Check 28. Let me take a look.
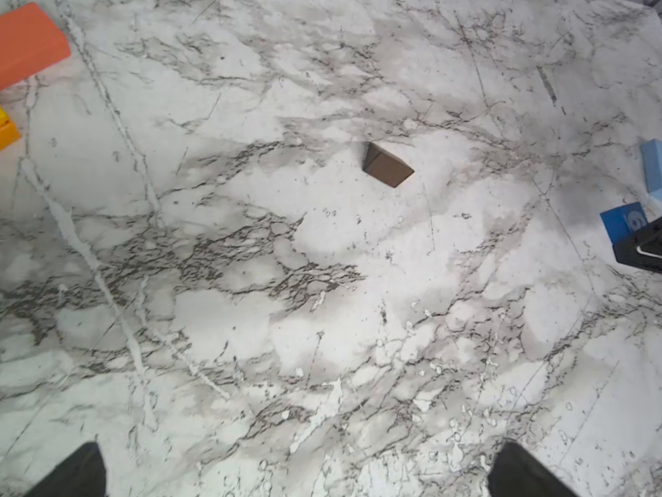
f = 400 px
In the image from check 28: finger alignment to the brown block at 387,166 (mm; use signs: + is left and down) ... -69, -1
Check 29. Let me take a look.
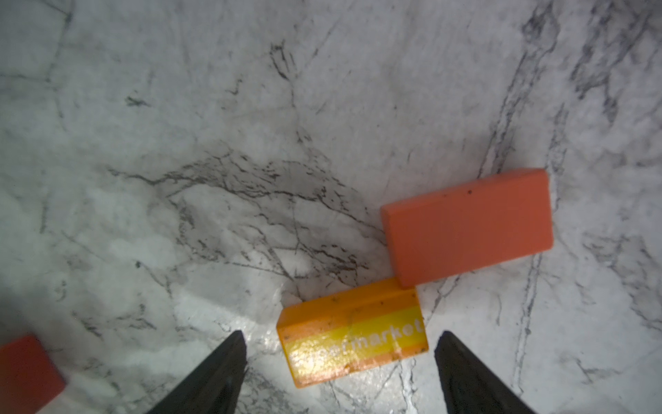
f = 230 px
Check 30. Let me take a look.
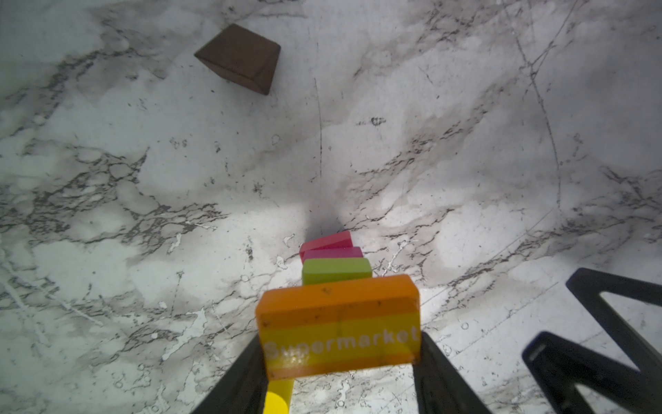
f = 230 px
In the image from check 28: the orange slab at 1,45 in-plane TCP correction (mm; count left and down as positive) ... 165, -77
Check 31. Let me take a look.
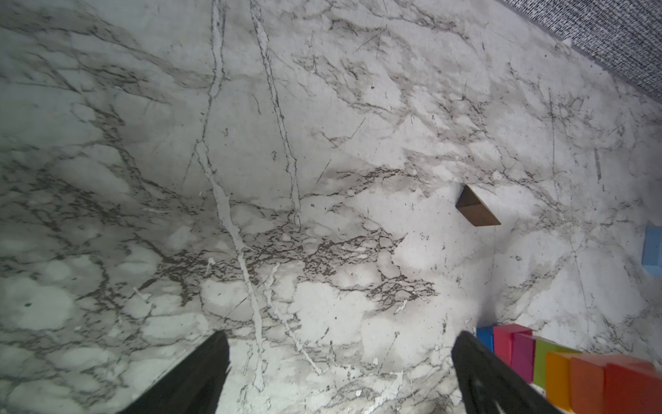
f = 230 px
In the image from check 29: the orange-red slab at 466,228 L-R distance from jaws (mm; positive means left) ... -48
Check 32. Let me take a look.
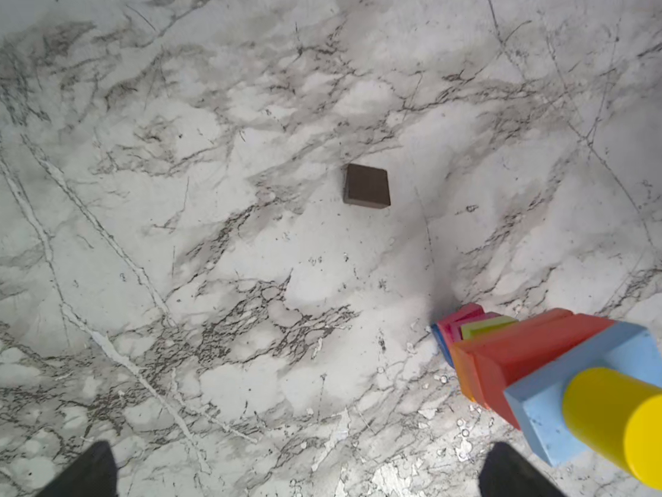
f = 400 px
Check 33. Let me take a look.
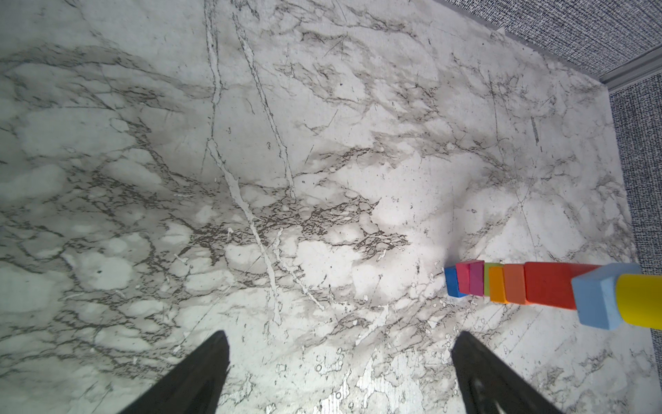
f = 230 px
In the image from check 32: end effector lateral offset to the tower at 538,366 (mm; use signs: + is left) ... -107
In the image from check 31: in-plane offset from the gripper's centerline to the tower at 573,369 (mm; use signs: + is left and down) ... -144, 57
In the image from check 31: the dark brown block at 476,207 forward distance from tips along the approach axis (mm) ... 122
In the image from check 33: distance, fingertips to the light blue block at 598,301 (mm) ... 171
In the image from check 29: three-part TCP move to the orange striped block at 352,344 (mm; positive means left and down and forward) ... -6, -1, 0
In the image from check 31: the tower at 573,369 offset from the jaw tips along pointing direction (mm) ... 23
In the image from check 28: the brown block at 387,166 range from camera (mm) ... 291
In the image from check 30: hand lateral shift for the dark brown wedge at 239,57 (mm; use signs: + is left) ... 49
